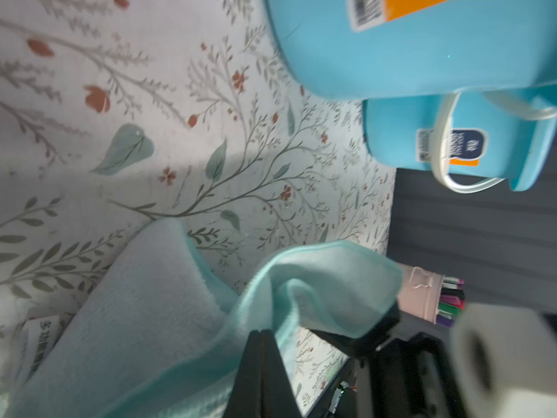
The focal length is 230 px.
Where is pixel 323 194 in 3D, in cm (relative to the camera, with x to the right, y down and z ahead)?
(5.5, -1.6, 29.7)

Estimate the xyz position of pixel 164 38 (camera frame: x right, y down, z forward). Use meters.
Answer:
(-0.065, -0.090, 0.127)

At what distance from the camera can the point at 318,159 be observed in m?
0.274

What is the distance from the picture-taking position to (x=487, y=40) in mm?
126

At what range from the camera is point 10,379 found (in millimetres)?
95

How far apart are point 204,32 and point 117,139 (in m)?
0.085

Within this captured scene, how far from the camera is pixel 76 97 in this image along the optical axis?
0.100 m

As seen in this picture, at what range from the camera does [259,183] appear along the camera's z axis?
0.670 ft

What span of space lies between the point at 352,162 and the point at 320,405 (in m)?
0.373

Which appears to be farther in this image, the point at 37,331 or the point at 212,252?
the point at 212,252

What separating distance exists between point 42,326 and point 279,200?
18.1 centimetres

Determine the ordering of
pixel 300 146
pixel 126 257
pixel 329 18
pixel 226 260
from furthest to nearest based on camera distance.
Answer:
pixel 300 146
pixel 226 260
pixel 329 18
pixel 126 257

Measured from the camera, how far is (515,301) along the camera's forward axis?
516 millimetres

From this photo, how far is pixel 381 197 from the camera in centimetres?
48.5

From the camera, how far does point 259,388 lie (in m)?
0.068

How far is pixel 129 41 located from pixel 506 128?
342mm

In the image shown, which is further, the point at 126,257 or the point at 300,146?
the point at 300,146
